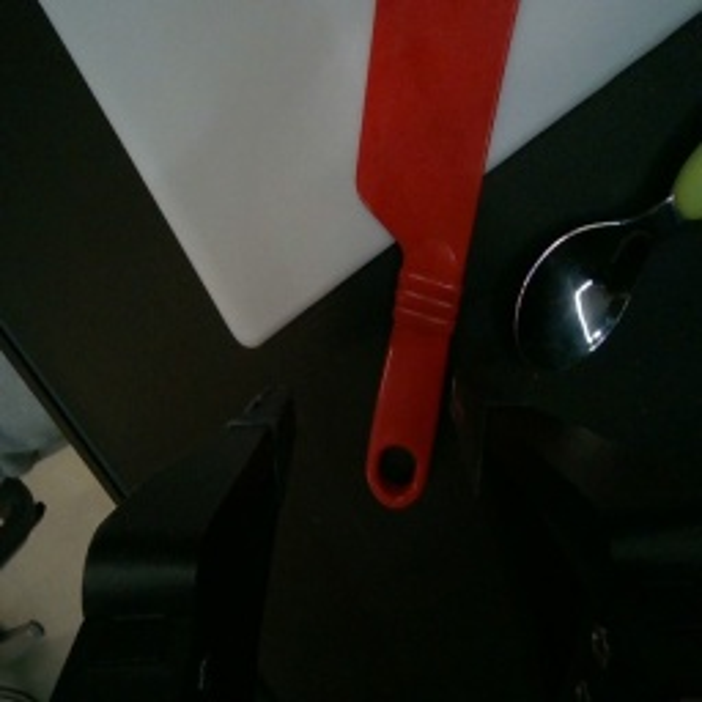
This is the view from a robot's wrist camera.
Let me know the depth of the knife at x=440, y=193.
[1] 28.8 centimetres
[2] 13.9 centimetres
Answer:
[2] 13.9 centimetres
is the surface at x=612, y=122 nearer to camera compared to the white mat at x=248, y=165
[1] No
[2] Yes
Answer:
[2] Yes
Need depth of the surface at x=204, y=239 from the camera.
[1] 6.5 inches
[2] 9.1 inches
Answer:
[1] 6.5 inches
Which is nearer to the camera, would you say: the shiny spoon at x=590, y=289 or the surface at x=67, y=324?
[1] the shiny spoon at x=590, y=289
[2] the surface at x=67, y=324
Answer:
[1] the shiny spoon at x=590, y=289
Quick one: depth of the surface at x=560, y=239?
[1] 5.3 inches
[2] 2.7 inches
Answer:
[1] 5.3 inches
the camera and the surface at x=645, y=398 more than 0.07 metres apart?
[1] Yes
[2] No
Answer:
[1] Yes
